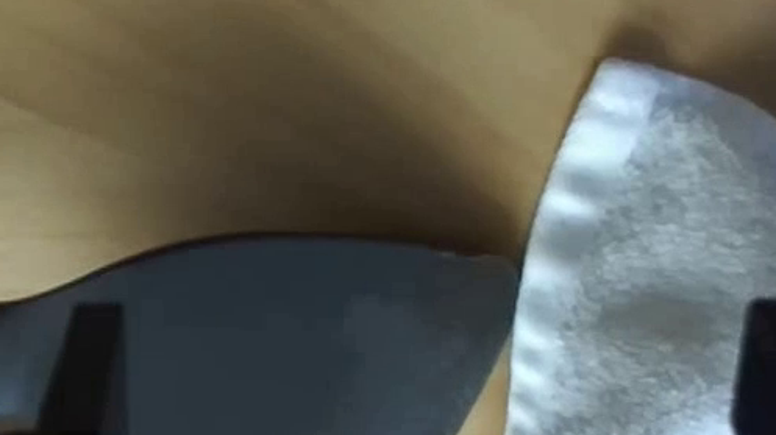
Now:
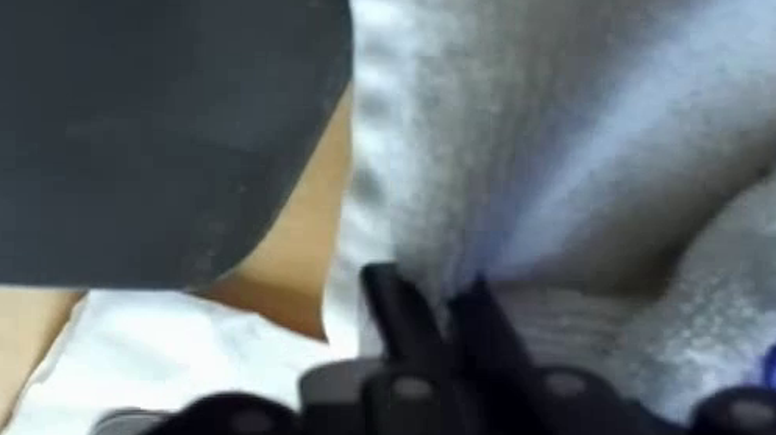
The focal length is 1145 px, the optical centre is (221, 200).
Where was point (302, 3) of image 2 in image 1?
[437, 366]
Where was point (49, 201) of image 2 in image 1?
out of view
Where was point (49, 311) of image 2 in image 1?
out of view
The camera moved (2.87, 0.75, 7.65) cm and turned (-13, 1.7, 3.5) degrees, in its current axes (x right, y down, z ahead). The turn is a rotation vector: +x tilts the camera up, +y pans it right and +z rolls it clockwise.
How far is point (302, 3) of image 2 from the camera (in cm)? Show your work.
Match in image 1: (437, 366)
Lens distortion: small
With the camera's turn undone = (437, 366) rotated by (13, -1.7, -3.5) degrees = (402, 92)
Disparity in x = 402 - 302 = 100 px
Pixels from centre = 402 - 221 = 181 px
Depth = (focal length * move right - pixels from centre * move ahead) / disparity = (1145 * 2.87 - 181 * 7.65) / 100 = (3286.15 - 1384.65) / 100 = 1901.5 / 100 = 19.0 cm
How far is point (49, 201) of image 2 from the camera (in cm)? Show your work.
Match in image 1: out of view, so can't triangulate
Depth by eye ~ 19.2 cm
